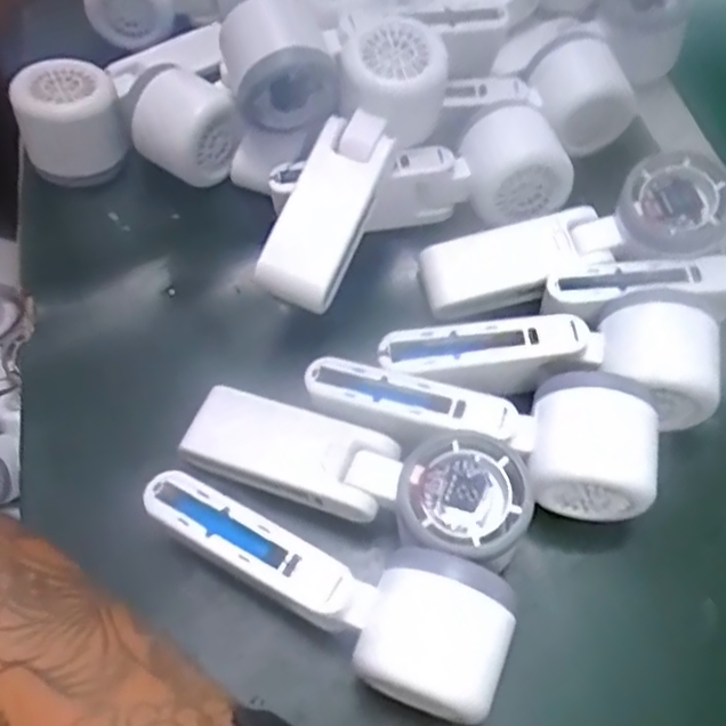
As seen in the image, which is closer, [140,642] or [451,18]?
[140,642]

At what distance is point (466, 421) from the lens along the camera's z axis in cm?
33.0

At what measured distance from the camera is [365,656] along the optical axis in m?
0.280

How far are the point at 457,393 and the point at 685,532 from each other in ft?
0.438

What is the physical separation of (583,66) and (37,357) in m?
0.365

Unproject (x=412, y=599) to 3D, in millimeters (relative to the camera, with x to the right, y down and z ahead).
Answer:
(20, 95, 282)

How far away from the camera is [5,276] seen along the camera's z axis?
2.240 feet

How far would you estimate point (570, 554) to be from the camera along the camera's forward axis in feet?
1.116

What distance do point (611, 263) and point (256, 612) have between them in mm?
252

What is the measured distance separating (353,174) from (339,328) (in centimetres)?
9.3

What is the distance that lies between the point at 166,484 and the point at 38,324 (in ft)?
0.482

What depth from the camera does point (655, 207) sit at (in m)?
0.378

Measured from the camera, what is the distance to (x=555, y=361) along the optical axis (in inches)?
13.93

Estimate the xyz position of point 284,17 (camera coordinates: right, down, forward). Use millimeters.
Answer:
(-46, -204, 432)

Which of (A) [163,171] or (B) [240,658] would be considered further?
(A) [163,171]

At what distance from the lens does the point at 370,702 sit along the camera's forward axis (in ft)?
1.009

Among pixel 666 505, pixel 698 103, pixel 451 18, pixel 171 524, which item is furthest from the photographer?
pixel 698 103

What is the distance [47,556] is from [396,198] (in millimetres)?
253

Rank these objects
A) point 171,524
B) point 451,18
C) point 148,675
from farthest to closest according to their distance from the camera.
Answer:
point 451,18 > point 171,524 > point 148,675

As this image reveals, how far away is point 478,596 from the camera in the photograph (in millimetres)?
279

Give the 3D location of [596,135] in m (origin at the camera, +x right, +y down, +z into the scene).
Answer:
(0.146, -0.142, 0.446)

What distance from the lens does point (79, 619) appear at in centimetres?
26.2

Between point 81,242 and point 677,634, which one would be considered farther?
point 81,242
